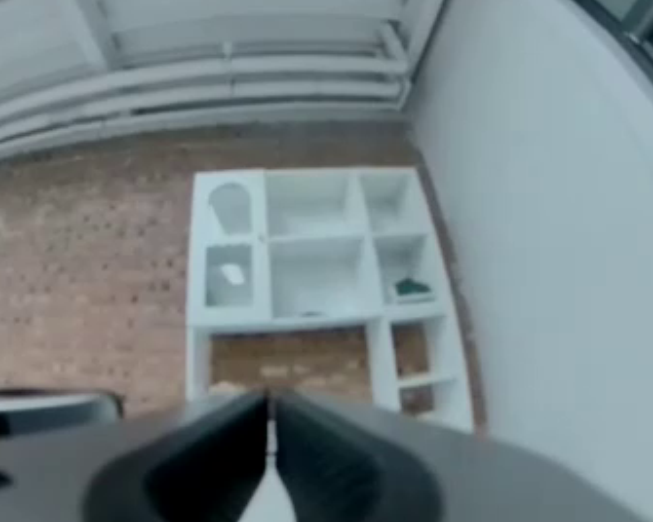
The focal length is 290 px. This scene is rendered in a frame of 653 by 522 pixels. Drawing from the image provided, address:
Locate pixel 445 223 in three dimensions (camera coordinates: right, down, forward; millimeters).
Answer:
(677, -209, 1648)

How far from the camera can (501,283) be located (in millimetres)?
1252

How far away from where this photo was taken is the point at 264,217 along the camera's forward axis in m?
1.111

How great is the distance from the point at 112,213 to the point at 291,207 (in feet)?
3.260

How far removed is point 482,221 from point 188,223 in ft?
4.745

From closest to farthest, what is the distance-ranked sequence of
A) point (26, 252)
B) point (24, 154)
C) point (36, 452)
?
1. point (36, 452)
2. point (26, 252)
3. point (24, 154)

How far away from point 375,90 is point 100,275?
1.799 m

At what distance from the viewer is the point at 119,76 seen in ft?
3.671

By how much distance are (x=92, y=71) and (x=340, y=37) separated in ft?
5.375

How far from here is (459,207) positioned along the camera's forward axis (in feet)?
4.992

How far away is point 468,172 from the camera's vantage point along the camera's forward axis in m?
1.407

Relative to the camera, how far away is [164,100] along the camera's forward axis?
1319mm

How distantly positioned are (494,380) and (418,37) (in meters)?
1.834

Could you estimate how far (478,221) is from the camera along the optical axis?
1.384 meters

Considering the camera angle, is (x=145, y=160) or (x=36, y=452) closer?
(x=36, y=452)

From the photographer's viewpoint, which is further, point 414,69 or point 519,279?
point 414,69

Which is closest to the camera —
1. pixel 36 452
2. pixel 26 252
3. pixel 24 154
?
pixel 36 452

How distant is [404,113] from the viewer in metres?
1.904

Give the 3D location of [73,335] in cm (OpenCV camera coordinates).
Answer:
(-120.1, 38.6, 107.8)

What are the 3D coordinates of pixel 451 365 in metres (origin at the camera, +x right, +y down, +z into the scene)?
(0.495, 0.405, 1.115)

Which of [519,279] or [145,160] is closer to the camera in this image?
[519,279]

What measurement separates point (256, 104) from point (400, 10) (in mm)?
1061

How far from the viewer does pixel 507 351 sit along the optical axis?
121.8 cm
